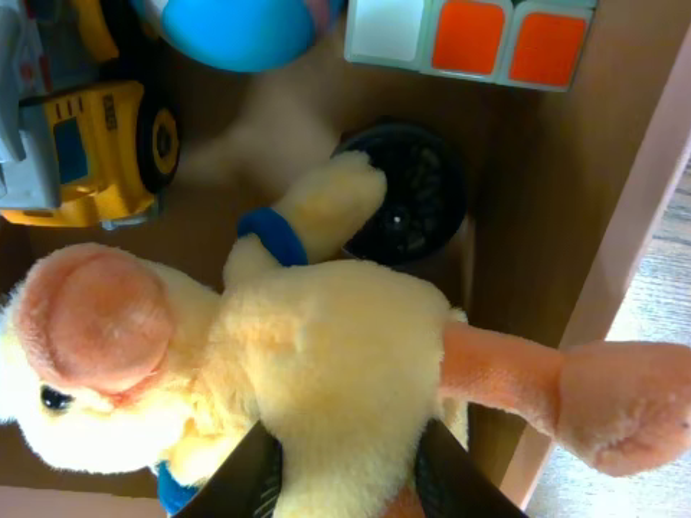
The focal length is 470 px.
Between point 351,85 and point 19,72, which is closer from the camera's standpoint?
point 19,72

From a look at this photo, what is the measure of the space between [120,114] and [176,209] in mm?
58

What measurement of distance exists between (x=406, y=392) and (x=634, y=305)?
0.173m

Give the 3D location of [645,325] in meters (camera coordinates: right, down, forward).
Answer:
(0.139, 0.031, 0.212)

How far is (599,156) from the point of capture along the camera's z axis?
3.77 inches

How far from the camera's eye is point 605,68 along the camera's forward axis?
97 mm

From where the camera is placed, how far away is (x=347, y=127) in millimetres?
174

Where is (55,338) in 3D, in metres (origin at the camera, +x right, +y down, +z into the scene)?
(-0.055, 0.015, 0.089)

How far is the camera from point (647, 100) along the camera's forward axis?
0.081m

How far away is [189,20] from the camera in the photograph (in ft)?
0.365

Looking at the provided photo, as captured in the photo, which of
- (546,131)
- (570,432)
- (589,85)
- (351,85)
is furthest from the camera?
(351,85)

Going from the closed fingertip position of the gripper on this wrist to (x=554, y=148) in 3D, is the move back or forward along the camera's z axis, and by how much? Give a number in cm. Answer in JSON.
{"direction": "forward", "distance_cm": 2.3}

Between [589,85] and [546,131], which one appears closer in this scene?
[589,85]

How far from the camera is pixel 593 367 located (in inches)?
3.08

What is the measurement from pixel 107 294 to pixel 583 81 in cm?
11.4

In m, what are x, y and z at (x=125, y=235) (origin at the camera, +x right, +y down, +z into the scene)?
(-0.091, -0.010, 0.195)

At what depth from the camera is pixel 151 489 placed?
0.141 m

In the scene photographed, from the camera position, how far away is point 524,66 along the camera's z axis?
0.111 metres

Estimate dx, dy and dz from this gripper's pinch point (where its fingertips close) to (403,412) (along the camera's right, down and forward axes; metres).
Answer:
(0.009, -0.007, -0.014)

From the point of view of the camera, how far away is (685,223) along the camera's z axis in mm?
189

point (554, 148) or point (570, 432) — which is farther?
point (554, 148)

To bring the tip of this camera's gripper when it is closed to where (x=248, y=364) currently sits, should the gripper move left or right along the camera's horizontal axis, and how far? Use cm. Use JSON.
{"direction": "left", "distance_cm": 1.9}

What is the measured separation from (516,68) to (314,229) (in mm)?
63

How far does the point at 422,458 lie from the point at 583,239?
0.058m

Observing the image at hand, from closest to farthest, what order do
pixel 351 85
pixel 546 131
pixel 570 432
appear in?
pixel 570 432, pixel 546 131, pixel 351 85

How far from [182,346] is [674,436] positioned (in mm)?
88

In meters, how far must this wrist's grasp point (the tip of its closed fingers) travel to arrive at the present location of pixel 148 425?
0.042
